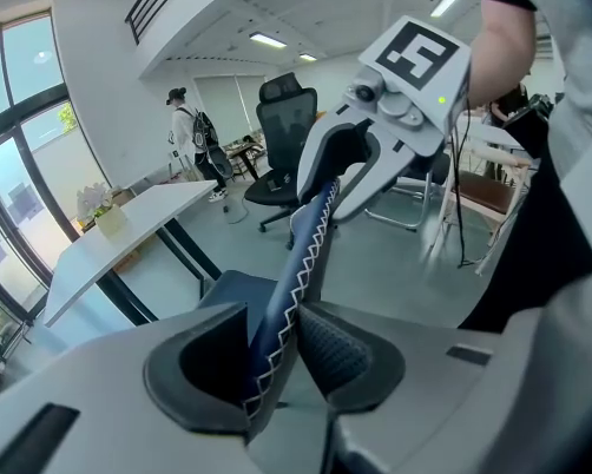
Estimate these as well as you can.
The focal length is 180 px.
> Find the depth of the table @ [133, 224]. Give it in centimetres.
Approximately 48.5 cm
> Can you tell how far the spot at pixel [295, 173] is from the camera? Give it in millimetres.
Approximately 1339 mm
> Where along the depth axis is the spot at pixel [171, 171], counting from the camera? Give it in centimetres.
Approximately 247.1 cm
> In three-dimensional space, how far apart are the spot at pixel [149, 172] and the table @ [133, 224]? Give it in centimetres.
Approximately 263.8 cm
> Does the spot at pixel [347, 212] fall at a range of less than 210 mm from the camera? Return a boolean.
True
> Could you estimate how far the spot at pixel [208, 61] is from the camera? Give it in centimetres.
Approximately 272.6 cm
